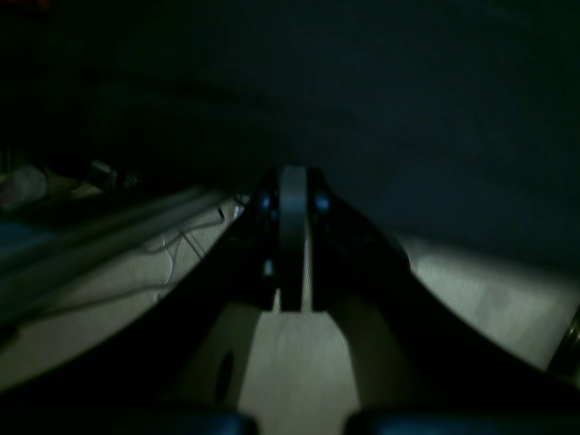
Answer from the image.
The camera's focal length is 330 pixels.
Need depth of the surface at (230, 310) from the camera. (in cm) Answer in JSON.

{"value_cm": 6.7}

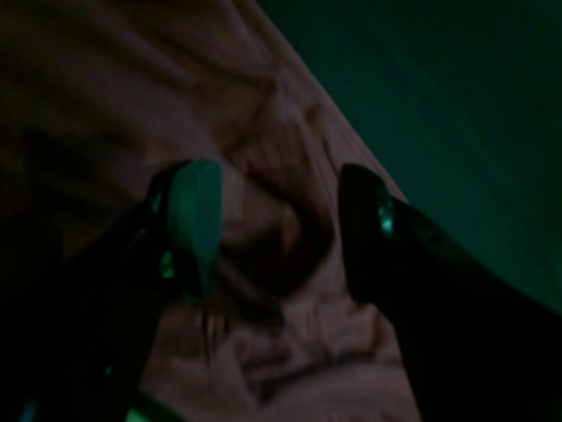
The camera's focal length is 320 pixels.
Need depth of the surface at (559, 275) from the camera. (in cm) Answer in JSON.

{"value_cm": 24.6}

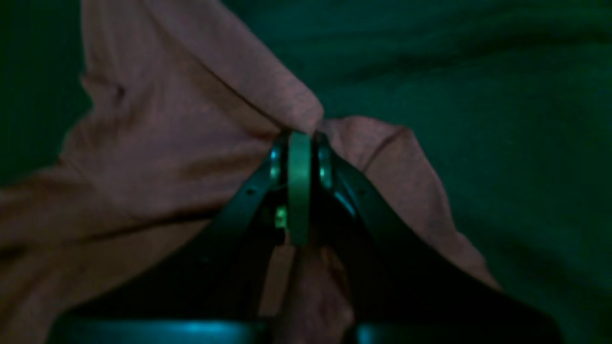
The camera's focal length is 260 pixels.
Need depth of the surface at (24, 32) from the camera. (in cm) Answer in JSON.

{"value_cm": 19.3}

